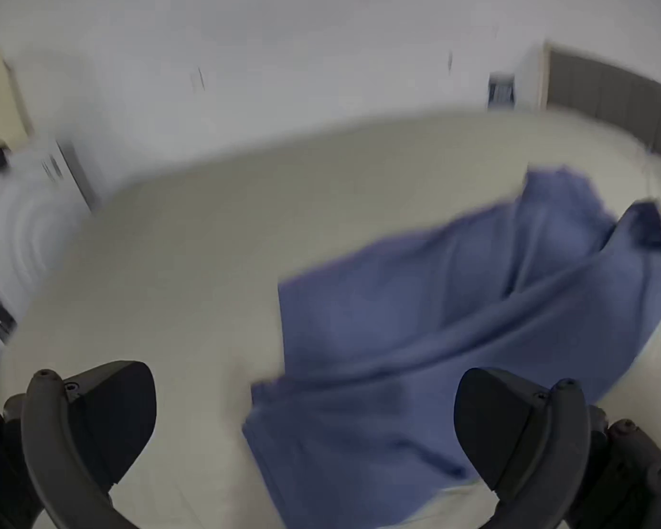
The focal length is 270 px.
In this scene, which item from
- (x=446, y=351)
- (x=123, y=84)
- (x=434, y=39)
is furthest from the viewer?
(x=434, y=39)

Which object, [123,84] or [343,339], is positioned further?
[123,84]

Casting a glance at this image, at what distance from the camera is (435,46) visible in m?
0.778

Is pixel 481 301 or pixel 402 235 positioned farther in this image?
pixel 402 235

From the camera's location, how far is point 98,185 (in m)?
0.854

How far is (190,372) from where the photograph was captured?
0.865 ft

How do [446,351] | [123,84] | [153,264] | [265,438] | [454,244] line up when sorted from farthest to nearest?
[123,84], [153,264], [454,244], [446,351], [265,438]

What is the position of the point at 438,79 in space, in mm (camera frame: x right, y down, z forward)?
(457, -733, 874)

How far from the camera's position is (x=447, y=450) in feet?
0.589

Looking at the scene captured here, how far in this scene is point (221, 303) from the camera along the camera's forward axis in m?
0.335

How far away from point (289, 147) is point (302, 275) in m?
0.538

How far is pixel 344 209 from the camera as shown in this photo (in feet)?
1.484

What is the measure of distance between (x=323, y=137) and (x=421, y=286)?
2.082 feet

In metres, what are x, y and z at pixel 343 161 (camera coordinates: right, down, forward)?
(0.033, -0.238, 0.599)

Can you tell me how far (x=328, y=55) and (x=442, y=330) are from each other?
0.938 metres

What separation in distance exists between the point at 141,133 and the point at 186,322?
90.7 centimetres

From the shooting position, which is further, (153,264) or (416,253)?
(153,264)

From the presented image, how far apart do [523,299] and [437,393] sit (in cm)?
14.6

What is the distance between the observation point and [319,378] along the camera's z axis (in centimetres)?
25.1

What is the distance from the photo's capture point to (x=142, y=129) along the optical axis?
2.528ft

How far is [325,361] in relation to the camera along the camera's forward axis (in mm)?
262

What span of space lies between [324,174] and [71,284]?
0.619 metres

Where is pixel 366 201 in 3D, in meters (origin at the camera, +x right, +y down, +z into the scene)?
(0.062, -0.107, 0.458)
